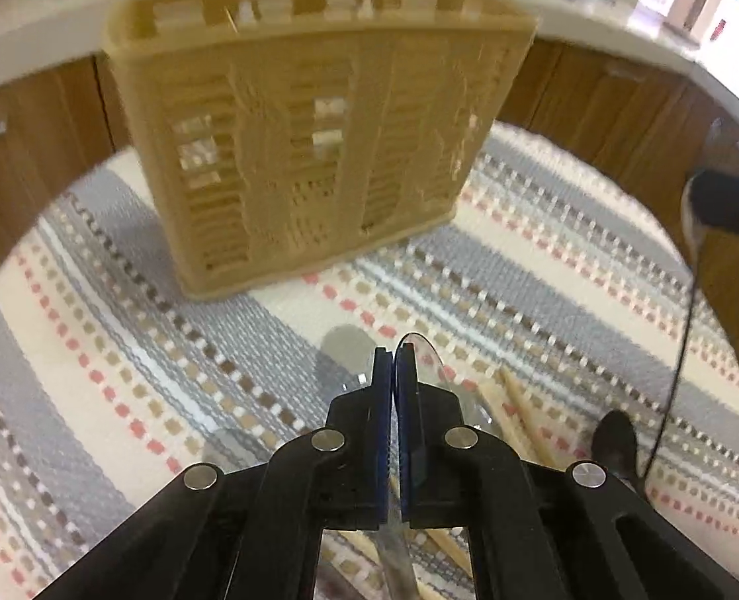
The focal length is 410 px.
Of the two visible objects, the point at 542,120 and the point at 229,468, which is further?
the point at 542,120

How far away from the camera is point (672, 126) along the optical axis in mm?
682

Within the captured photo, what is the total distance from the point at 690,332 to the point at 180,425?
1.145ft

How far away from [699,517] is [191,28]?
0.39m

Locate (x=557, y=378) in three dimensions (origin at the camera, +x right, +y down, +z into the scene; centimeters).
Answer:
(10.7, 4.7, 21.5)

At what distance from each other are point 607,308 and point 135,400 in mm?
291

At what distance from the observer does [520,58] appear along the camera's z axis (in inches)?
6.32

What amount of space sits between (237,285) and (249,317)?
18 mm

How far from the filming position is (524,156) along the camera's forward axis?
0.32m

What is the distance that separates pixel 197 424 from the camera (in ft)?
0.57

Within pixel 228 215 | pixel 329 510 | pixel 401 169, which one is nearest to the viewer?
pixel 329 510

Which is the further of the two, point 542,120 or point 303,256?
point 542,120

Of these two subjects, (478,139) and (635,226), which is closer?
(478,139)

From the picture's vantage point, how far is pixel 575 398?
209mm

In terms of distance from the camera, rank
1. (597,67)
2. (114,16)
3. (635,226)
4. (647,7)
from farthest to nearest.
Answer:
(647,7), (597,67), (635,226), (114,16)

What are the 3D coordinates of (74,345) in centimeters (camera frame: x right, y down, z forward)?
(-16.2, 2.9, 18.0)

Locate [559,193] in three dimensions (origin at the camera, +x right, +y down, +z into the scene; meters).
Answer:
(0.156, -0.086, 0.301)

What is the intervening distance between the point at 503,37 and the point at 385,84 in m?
0.06

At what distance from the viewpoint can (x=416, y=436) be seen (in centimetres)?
8.5

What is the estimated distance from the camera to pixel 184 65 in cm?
9.7

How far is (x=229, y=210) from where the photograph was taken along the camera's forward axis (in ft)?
0.54

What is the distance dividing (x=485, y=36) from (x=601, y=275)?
0.20 metres

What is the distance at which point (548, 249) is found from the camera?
0.872 feet
